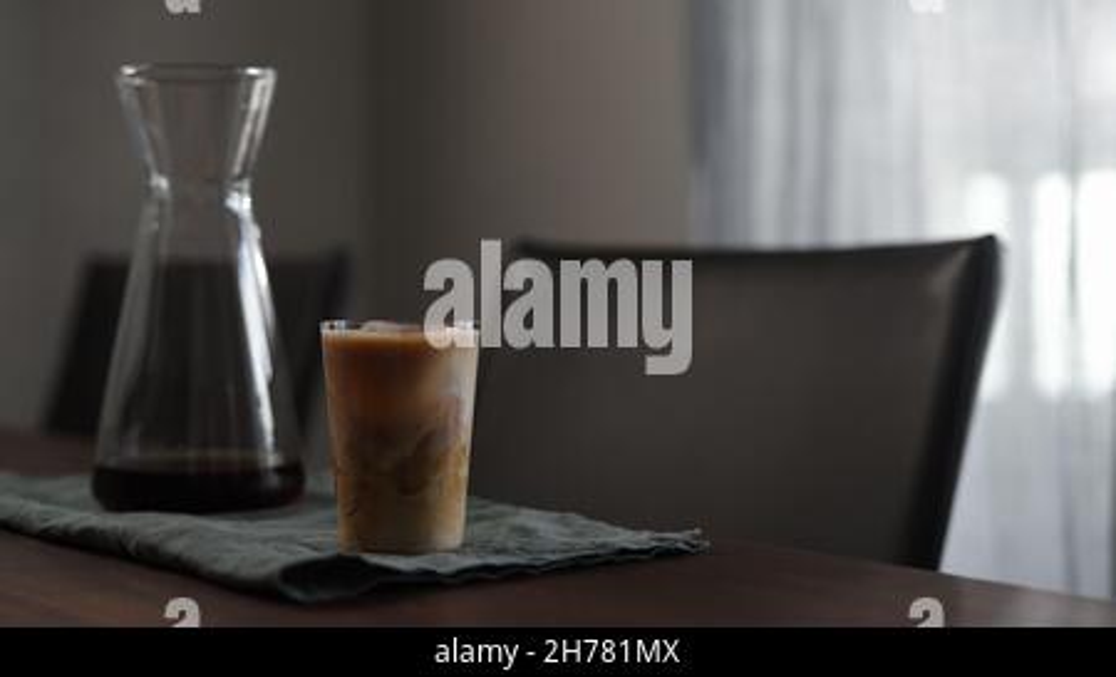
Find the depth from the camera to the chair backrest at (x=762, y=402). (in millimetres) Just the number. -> 1650
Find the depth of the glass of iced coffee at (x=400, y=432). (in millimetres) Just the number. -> 1303
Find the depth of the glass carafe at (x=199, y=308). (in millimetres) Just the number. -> 1469
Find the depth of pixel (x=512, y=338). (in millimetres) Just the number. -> 1823
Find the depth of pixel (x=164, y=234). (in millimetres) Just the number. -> 1477
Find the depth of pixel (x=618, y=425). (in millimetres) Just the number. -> 1724
